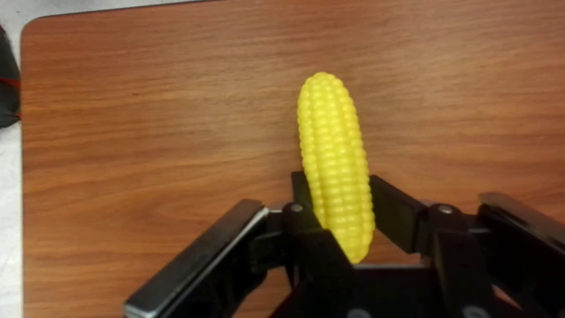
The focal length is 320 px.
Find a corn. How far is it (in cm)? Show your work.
Location: (333, 146)
Edge pixels: (304, 172), (368, 163)
Apparent size = sqrt((368 - 304)^2 + (172 - 163)^2) = 65 px
Real size ≈ 3.1 cm
Depth = focal length * real size / apparent size = 320 * 3.1 / 65 = 15.3 cm
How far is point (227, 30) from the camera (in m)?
0.203
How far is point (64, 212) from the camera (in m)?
0.194
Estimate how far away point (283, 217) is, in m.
0.122
